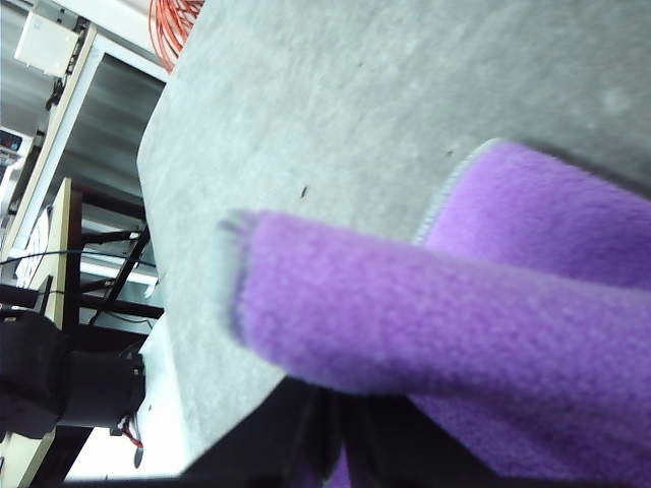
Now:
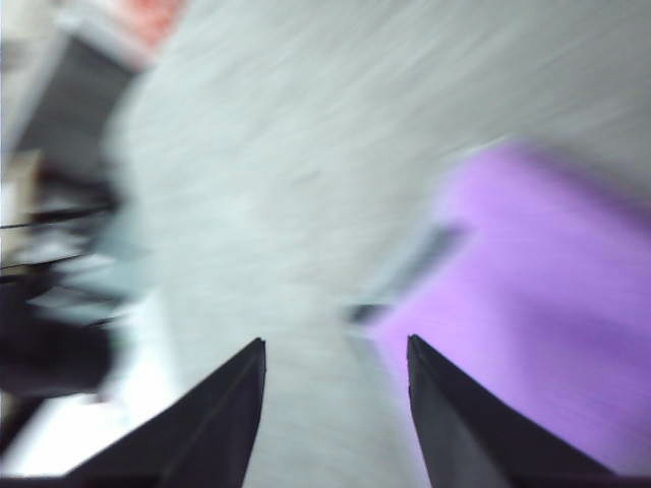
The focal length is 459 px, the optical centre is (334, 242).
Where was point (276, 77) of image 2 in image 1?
[274, 86]
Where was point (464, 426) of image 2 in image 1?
on the gripper
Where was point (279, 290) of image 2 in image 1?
hidden
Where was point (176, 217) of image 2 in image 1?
[185, 238]
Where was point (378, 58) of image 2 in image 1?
[372, 55]
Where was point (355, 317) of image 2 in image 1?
hidden
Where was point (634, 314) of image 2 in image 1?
out of view
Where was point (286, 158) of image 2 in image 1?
[283, 171]
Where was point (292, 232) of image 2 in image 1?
hidden
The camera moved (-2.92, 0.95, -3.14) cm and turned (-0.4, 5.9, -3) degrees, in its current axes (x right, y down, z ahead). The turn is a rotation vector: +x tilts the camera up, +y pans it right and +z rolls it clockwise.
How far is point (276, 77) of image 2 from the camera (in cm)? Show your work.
In image 1: (274, 86)
Lens distortion: small
With the camera's turn undone = (274, 86) rotated by (0.4, -5.9, 3) degrees = (233, 75)
Parallax in x = 233 − 276 = -43 px
Pixels from centre = 233 − 334 = -101 px
Depth = (focal length × move right − pixels from centre × move ahead) ÷ parallax = (459 × (-2.92) − (-101) × (-3.14)) ÷ (-43) = (-1340.28 − 317.14) ÷ (-43) = -1657.42 ÷ (-43) = 38.5 cm
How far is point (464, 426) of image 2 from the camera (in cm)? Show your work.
In image 1: it moves with the camera, so can't triangulate
Depth by eye ≈ 8.1 cm
